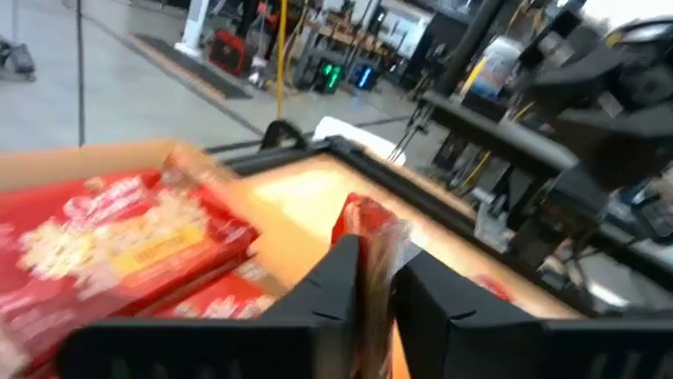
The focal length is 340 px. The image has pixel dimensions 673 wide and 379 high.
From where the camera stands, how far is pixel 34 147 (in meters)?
1.563

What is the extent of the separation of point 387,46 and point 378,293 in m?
5.560

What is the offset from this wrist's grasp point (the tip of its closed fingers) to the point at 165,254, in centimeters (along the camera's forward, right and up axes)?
(8.9, -11.2, -1.7)

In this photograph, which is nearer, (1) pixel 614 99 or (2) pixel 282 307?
(2) pixel 282 307

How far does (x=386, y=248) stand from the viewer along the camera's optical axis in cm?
8.7

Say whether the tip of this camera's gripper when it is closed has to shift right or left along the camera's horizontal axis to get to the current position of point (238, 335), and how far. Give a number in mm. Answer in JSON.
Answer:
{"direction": "left", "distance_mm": 20}

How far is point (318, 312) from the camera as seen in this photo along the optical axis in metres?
0.060

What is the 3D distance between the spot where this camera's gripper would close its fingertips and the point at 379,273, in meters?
0.024

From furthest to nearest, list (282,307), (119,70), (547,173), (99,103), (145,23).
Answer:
(145,23)
(119,70)
(99,103)
(547,173)
(282,307)

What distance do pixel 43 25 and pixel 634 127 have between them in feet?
12.592

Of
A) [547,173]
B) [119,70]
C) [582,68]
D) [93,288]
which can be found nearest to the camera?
[93,288]

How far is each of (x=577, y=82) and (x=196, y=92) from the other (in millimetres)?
3158

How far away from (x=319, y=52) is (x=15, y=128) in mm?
3545

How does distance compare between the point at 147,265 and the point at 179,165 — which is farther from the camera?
the point at 179,165

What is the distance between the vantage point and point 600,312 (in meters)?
0.475

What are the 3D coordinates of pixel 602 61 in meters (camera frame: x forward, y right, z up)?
(0.225, 0.175, 0.088)

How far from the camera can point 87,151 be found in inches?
8.66

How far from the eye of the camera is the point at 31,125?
168.5 centimetres

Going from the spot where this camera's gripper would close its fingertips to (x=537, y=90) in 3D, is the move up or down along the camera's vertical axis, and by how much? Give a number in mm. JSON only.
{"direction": "up", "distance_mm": 83}

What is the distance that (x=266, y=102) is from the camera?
3.472 meters

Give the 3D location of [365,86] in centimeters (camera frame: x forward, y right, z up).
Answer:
(541.7, 41.1, 168.7)

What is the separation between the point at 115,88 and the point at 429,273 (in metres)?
2.894

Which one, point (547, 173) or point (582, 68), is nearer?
point (582, 68)

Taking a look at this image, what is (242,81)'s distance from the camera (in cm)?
373.1

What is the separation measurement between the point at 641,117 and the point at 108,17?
4770 mm

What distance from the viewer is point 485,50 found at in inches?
40.52

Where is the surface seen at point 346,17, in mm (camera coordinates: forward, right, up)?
(4779, 98, 2473)
